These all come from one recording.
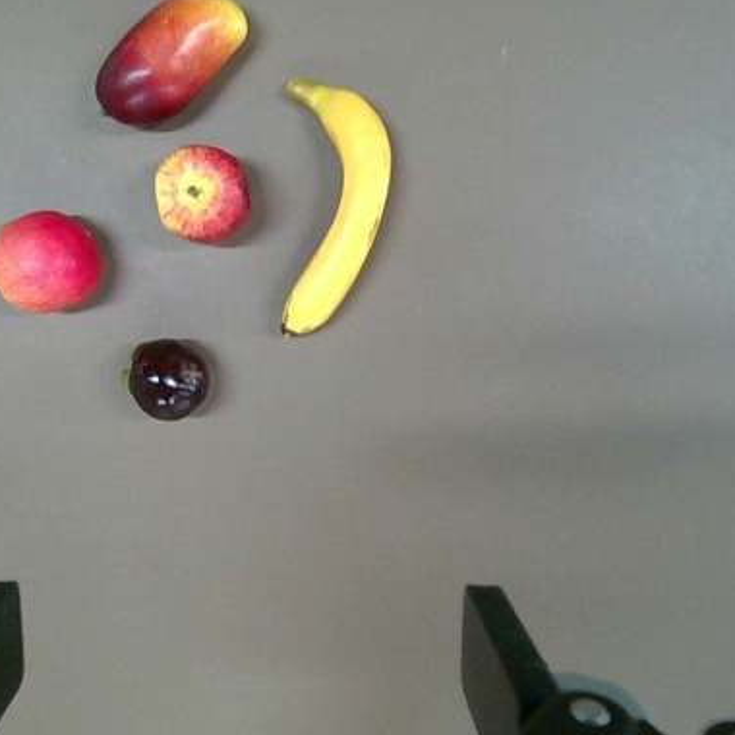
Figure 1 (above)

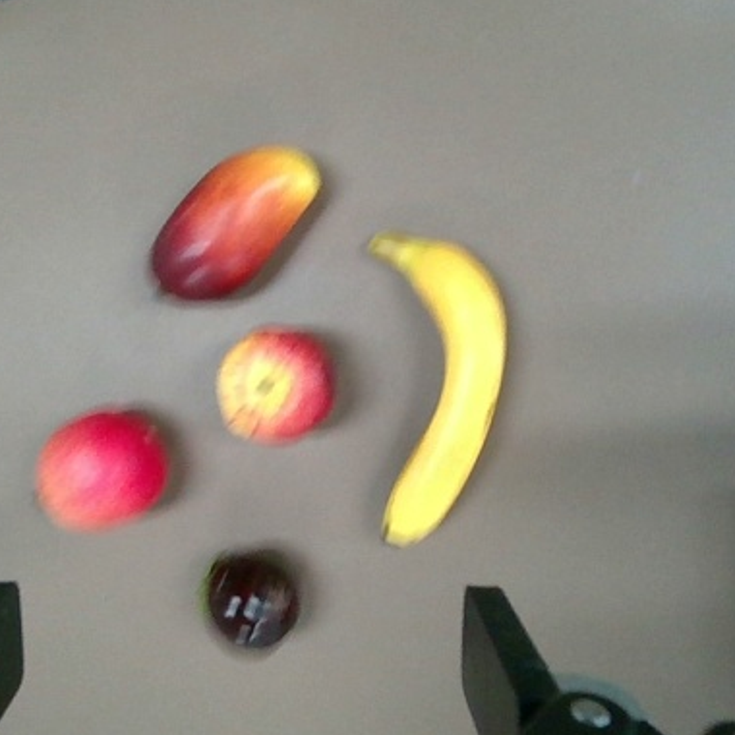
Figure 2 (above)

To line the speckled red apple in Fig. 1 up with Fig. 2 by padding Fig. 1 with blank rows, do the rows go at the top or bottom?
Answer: Top
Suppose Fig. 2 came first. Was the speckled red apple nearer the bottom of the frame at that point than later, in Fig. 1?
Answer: Yes
